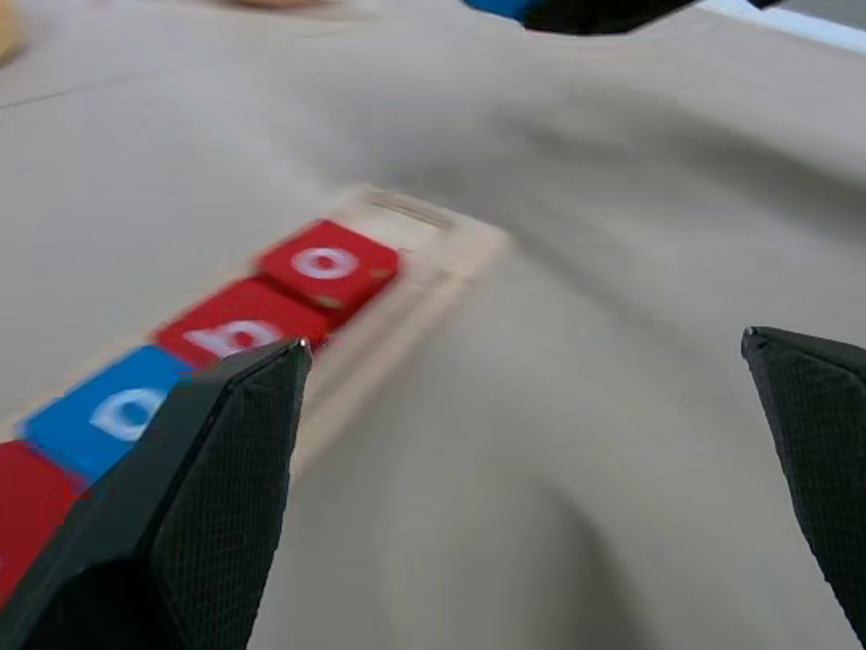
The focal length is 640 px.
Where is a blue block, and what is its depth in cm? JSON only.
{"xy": [92, 425], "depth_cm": 13.5}
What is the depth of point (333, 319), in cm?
17.8
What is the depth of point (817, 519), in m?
0.083
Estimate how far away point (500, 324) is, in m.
0.195
